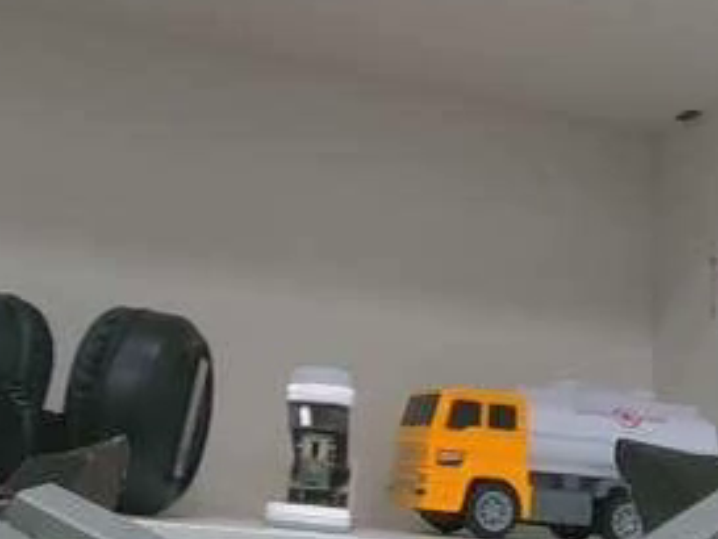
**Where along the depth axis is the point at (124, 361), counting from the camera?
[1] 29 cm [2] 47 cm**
[2] 47 cm

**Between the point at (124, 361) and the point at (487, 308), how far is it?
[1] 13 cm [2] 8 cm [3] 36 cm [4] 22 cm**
[3] 36 cm

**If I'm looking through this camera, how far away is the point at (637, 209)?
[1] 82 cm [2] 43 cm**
[1] 82 cm

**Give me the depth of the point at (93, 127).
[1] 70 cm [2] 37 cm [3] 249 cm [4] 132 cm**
[1] 70 cm

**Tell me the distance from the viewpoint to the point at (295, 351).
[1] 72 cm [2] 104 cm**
[1] 72 cm

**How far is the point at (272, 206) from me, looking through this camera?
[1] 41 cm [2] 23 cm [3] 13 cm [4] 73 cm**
[4] 73 cm

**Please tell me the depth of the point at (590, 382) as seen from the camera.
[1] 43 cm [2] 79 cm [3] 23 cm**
[2] 79 cm

